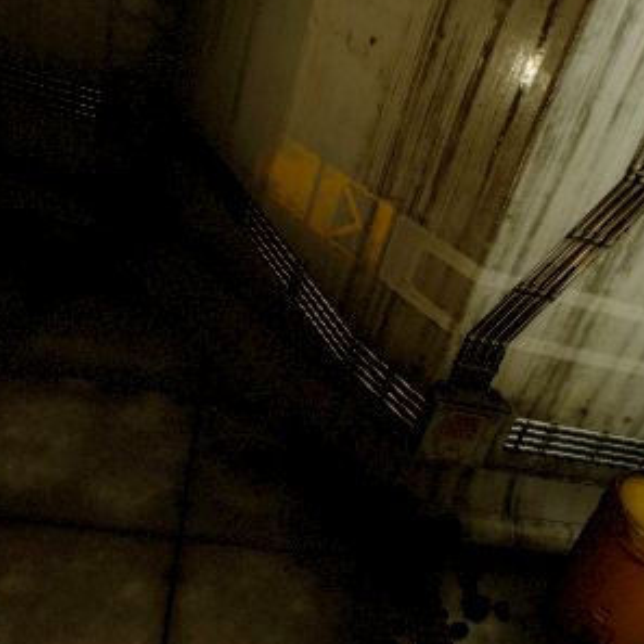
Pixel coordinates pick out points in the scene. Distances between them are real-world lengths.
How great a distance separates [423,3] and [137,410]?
3.66 m

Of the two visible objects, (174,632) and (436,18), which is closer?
(174,632)

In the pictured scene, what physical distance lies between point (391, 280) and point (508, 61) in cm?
174

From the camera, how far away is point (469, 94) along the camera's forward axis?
4372 millimetres

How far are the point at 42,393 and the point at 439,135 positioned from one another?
3506 millimetres

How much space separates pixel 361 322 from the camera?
5.43 m

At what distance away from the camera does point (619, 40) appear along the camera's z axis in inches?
148

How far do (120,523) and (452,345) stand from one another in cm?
247

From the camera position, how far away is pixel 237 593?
4377mm

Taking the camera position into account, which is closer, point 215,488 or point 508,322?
point 508,322

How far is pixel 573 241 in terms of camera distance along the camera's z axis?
438 cm

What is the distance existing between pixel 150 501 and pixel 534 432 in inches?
111

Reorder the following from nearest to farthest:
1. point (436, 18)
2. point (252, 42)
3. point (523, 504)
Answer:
point (436, 18) → point (523, 504) → point (252, 42)

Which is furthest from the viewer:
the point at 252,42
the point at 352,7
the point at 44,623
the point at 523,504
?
the point at 252,42

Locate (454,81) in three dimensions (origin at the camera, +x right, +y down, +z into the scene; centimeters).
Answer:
(88, -158, 445)

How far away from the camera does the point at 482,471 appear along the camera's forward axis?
5.39m

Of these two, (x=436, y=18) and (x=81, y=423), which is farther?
(x=81, y=423)

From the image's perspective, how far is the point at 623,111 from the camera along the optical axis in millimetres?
3980

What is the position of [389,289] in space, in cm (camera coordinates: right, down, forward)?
(52, -25, 515)

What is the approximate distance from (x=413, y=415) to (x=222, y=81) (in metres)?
3.55

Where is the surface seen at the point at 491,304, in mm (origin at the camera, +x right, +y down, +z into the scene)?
(1166, -121, 4622)

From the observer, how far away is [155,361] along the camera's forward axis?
20.3ft

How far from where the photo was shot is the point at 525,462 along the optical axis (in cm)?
539
